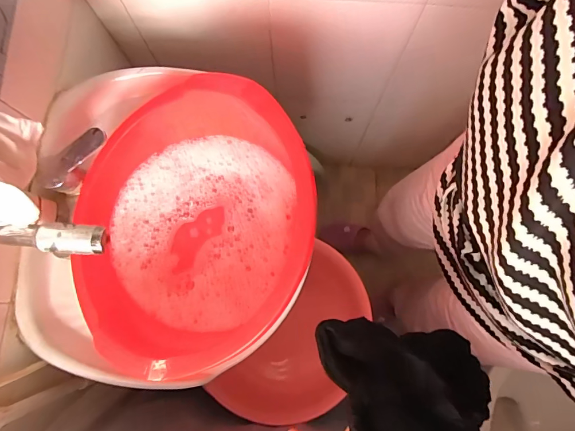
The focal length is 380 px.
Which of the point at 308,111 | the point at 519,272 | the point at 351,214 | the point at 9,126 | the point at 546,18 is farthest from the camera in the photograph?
the point at 351,214

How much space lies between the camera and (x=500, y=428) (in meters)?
0.974

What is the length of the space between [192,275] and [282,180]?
0.630ft

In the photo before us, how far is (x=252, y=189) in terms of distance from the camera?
22.59 inches

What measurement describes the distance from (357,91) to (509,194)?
72.7 cm

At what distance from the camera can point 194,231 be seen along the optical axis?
0.566m

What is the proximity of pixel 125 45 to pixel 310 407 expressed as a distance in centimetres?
80.7

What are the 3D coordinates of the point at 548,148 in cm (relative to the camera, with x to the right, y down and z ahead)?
(13.2, -3.4, 19.2)

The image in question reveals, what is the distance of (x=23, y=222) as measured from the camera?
36.9cm

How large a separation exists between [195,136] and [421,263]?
0.976 m

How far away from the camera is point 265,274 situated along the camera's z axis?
0.549m

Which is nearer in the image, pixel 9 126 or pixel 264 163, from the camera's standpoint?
pixel 9 126

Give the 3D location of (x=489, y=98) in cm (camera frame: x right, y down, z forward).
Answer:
(12.5, -7.2, 23.5)

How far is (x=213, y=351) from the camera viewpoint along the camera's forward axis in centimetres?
40.5

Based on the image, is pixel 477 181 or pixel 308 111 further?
pixel 308 111

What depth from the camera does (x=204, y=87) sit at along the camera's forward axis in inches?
19.14

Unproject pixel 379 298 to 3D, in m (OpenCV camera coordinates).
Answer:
(0.319, 0.286, 1.318)

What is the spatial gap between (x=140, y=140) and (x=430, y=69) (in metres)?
0.623

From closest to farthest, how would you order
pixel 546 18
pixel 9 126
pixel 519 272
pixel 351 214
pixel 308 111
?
pixel 546 18 < pixel 519 272 < pixel 9 126 < pixel 308 111 < pixel 351 214

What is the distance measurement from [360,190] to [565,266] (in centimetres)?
120.2

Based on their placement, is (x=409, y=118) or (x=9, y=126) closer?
(x=9, y=126)

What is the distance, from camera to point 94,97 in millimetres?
590

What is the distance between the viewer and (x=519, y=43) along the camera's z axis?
208 mm
